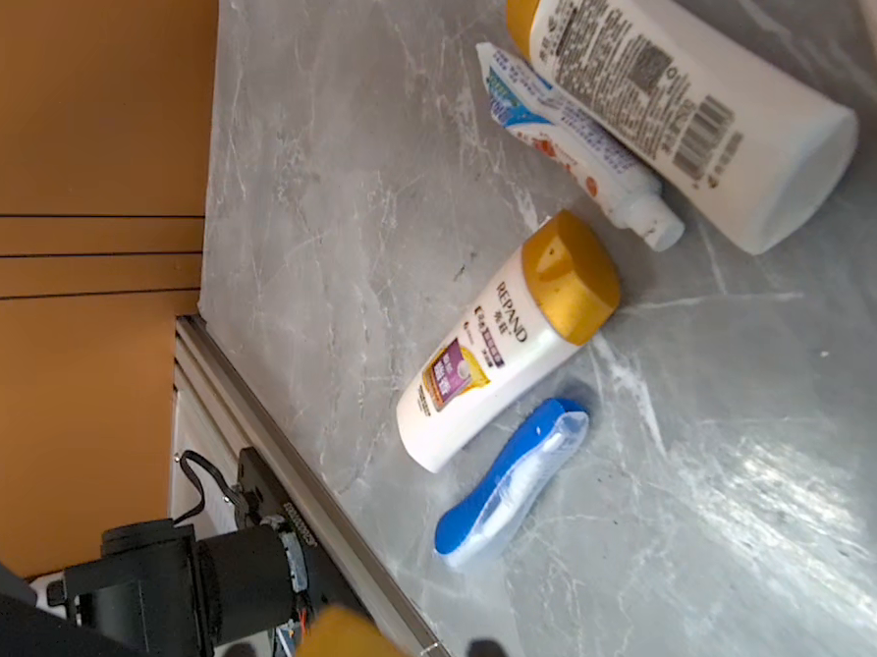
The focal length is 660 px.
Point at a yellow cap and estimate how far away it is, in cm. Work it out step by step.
Position in the image: (569, 262)
Opposite edges: (540, 229), (601, 324)
Size in the image = √((601 − 540)² + (324 − 229)²) = 113 px
Real size ≈ 3.6 cm
Depth = focal length × real size ÷ size in the image = 660 × 3.6 ÷ 113 = 21.0 cm
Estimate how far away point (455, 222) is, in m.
0.298
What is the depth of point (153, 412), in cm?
71.4
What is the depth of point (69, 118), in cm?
57.9
